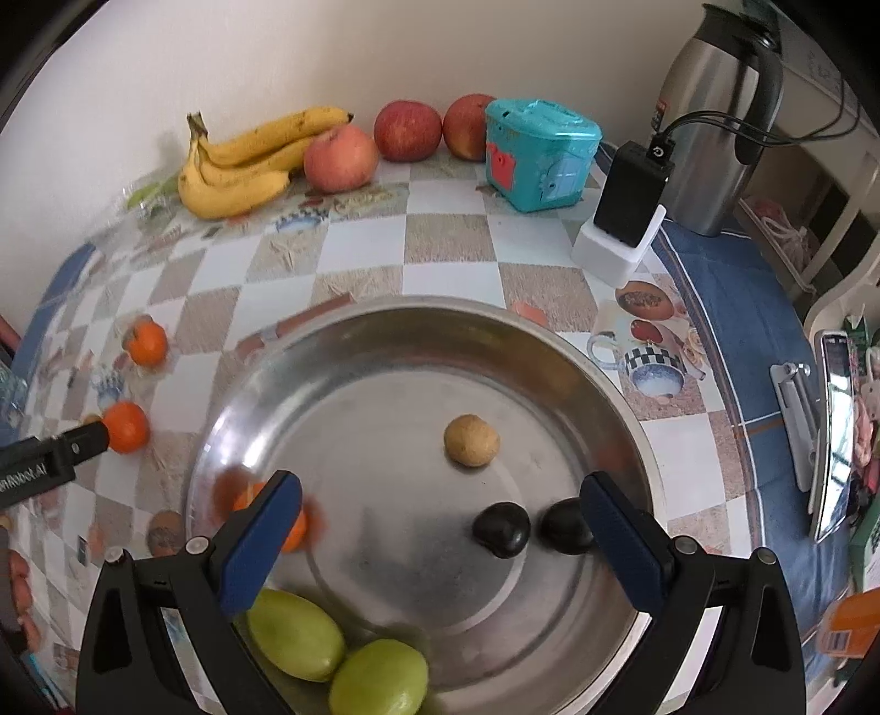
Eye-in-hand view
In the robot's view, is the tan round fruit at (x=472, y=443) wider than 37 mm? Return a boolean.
false
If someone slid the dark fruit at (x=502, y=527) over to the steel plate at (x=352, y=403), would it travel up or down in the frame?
up
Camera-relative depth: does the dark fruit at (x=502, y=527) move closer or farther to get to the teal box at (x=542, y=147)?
farther
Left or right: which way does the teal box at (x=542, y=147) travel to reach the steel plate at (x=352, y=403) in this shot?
left
